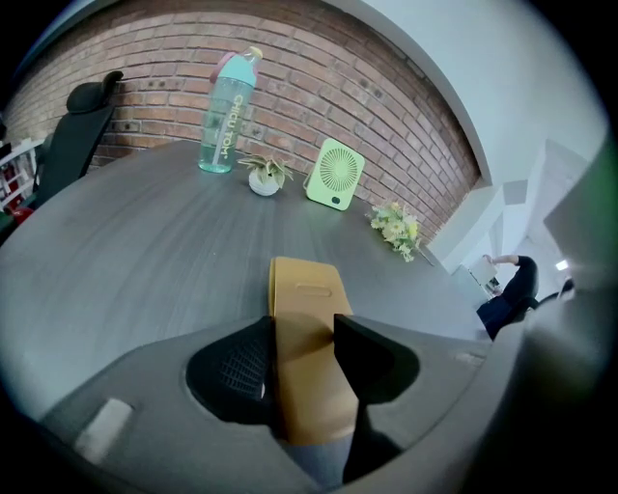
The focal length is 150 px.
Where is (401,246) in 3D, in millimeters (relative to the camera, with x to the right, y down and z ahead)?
(253, 4, 352)

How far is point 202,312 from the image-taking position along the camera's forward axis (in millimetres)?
92

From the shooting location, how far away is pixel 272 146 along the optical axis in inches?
18.97

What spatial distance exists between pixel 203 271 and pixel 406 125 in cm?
85.1

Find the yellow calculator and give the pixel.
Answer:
(301, 280)

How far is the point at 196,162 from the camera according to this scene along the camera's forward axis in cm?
27.5

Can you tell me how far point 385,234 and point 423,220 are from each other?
2.573 ft

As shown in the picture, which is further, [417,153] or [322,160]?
[417,153]

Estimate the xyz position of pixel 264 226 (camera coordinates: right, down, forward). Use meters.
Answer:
(-0.062, -0.027, 0.203)

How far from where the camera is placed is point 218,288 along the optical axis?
11.2cm

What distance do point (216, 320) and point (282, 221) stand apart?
0.172 meters

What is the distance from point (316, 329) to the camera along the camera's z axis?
0.102 m

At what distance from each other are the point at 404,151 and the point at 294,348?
840 mm

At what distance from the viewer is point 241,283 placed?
0.413 feet

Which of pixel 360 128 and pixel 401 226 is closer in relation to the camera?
pixel 401 226

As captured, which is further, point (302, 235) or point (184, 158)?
point (184, 158)

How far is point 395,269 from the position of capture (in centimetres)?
27.6

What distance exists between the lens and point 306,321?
10.4 cm
